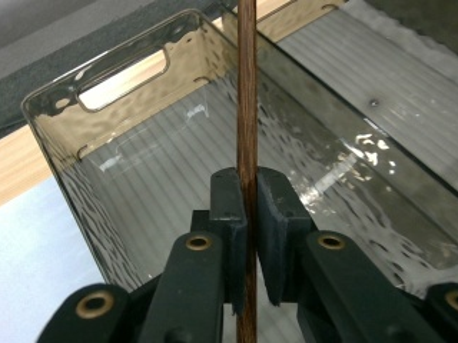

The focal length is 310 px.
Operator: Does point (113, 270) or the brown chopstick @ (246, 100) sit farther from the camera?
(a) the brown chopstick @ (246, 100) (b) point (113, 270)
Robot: (b) point (113, 270)
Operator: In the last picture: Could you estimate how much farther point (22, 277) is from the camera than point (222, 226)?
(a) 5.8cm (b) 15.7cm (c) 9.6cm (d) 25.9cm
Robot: (b) 15.7cm
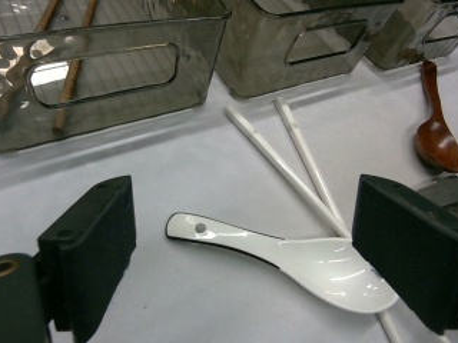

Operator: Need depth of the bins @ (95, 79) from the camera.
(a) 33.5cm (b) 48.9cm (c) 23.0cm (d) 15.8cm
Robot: (c) 23.0cm
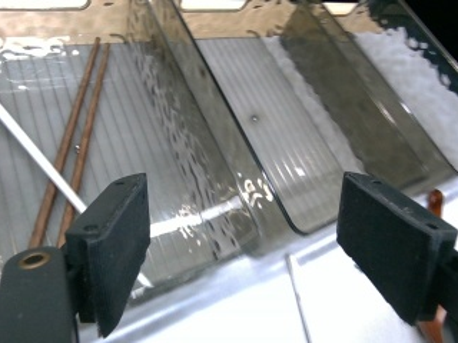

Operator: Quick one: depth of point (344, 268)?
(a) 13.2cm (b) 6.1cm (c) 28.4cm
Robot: (c) 28.4cm
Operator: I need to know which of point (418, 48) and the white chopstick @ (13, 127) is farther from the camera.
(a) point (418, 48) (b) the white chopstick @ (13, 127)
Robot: (a) point (418, 48)
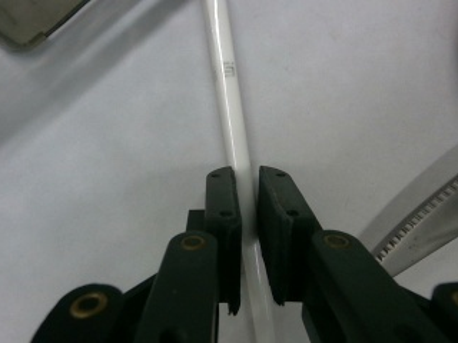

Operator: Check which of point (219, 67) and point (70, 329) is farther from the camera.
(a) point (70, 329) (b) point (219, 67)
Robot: (b) point (219, 67)
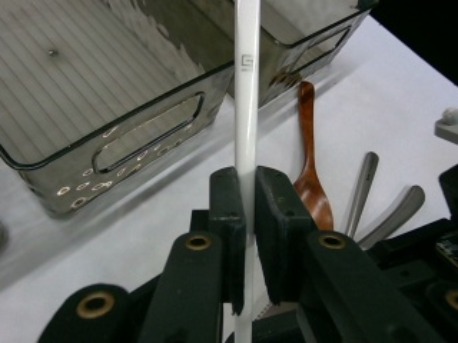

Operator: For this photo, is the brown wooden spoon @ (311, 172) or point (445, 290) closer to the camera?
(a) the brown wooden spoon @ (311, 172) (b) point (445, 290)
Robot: (b) point (445, 290)
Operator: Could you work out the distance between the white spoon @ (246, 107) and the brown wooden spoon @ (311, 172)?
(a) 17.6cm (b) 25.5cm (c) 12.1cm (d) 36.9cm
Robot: (a) 17.6cm
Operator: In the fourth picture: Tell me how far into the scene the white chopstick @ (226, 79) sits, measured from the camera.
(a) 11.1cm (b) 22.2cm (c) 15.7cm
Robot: (a) 11.1cm
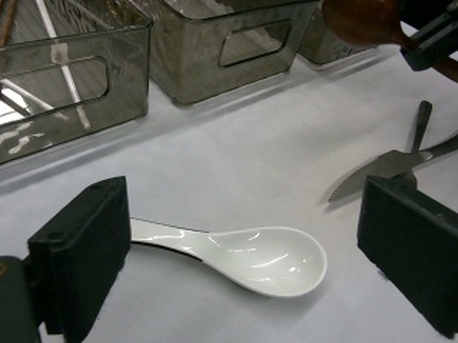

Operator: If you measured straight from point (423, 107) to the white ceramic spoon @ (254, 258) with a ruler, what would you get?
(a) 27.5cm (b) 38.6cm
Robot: (a) 27.5cm
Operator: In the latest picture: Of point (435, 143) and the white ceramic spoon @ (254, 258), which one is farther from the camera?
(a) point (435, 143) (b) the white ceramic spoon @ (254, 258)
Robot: (a) point (435, 143)
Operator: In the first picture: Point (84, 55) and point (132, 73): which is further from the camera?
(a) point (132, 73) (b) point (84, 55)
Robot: (b) point (84, 55)
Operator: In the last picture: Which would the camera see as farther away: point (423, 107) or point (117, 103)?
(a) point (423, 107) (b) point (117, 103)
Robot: (a) point (423, 107)
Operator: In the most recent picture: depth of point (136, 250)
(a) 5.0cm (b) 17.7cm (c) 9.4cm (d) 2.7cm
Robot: (b) 17.7cm
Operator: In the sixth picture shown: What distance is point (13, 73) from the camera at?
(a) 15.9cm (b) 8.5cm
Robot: (a) 15.9cm
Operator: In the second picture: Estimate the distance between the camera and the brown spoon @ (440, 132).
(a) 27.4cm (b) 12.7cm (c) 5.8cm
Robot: (a) 27.4cm
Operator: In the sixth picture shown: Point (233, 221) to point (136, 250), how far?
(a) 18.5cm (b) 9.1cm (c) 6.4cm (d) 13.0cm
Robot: (c) 6.4cm
